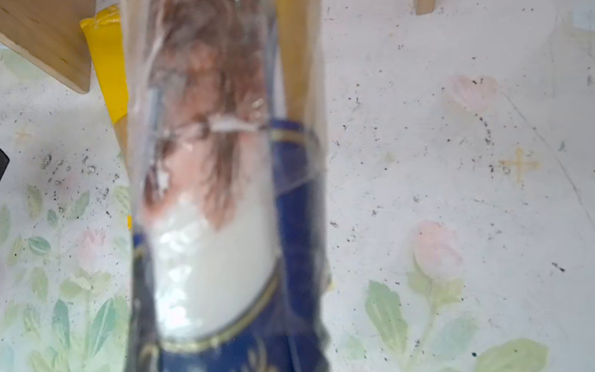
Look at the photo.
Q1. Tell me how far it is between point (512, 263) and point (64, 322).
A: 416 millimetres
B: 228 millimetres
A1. A

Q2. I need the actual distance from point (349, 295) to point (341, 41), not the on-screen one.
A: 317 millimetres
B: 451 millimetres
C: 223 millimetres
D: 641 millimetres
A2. C

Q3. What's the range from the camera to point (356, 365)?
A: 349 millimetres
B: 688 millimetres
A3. A

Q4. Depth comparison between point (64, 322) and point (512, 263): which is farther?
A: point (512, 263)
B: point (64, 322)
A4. B

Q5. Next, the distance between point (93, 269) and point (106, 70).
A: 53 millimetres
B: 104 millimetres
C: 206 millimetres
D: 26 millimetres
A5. C

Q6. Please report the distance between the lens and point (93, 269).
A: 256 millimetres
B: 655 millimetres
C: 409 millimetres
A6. C

